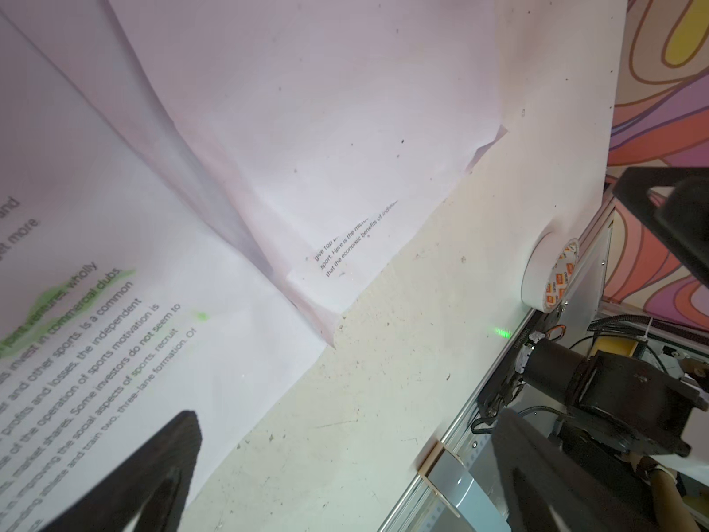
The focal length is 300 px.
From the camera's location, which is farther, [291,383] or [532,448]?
[291,383]

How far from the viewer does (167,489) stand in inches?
3.15

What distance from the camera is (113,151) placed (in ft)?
0.311

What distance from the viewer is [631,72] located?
1.322ft

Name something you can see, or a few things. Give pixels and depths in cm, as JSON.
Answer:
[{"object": "green-marked sheet", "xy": [29, 322], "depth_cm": 9.3}]

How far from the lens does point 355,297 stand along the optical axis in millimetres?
189

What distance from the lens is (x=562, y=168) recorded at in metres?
0.337

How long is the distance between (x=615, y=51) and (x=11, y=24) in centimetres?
48.5

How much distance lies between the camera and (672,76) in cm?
38.0

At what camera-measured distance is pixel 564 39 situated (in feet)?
0.856

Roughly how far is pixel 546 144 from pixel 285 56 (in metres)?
0.280

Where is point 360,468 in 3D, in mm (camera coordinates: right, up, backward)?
(5, -162, -257)

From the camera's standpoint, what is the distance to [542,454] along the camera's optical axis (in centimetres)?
7.6

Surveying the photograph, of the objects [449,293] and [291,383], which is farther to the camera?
[449,293]

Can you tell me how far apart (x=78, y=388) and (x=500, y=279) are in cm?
33.5

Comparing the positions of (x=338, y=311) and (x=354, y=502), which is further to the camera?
(x=354, y=502)

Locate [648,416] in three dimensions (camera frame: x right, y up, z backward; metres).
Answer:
(0.286, -0.138, -0.306)

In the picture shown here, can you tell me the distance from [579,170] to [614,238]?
0.937ft
